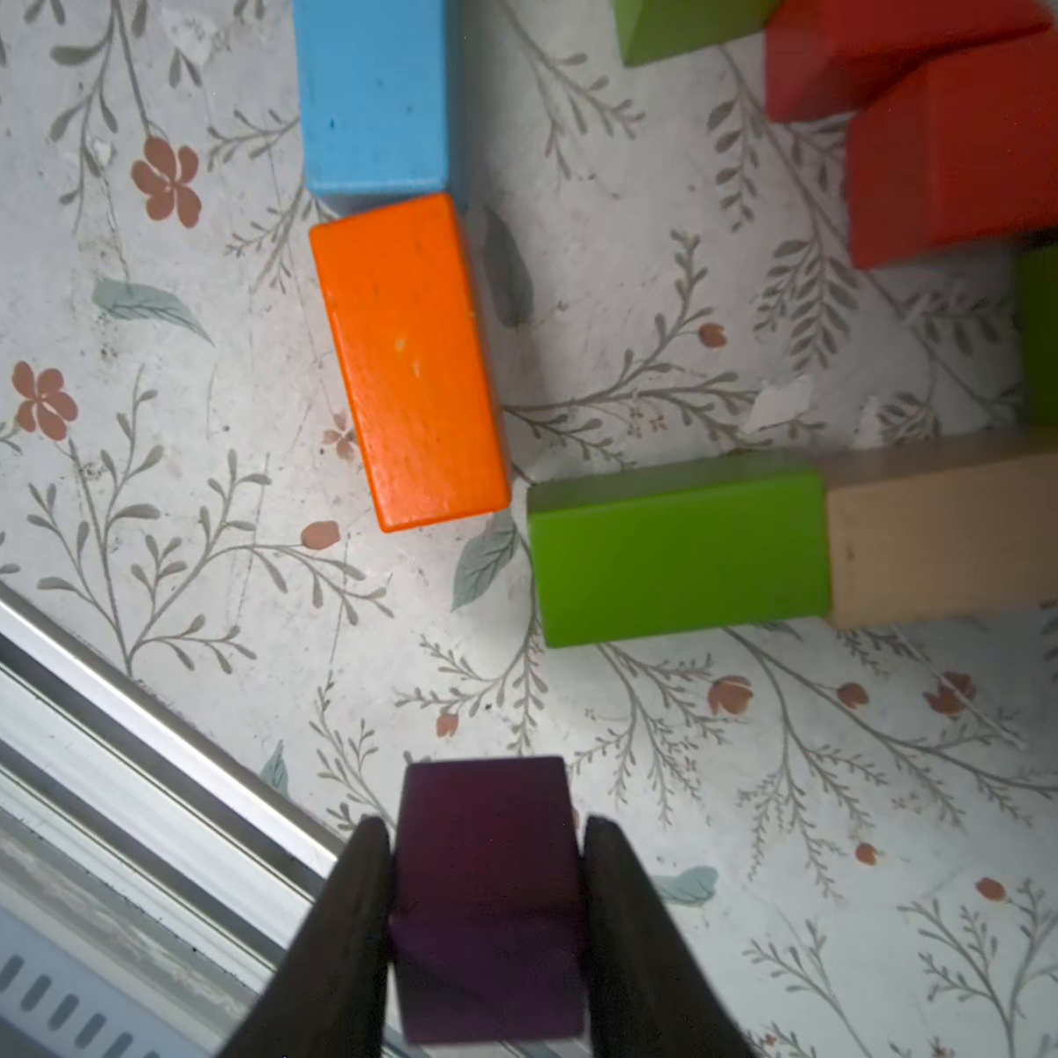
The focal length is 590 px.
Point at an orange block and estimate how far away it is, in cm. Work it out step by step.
Location: (389, 255)
Endpoints: (346, 382), (481, 349)
Apparent size = √((481 - 346)² + (382 - 349)²) = 139 px
Real size ≈ 2.8 cm
Depth = focal length · real size / apparent size = 590 · 2.8 / 139 = 11.9 cm
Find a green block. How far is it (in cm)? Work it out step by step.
Location: (689, 545)
Endpoints: (534, 565), (825, 529)
Apparent size = √((825 - 534)² + (565 - 529)²) = 293 px
Real size ≈ 6.1 cm
Depth = focal length · real size / apparent size = 590 · 6.1 / 293 = 12.3 cm
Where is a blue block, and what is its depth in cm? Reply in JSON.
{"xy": [376, 49], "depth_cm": 10.9}
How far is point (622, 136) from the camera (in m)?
0.135
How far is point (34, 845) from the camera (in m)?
0.188
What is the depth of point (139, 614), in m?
0.169
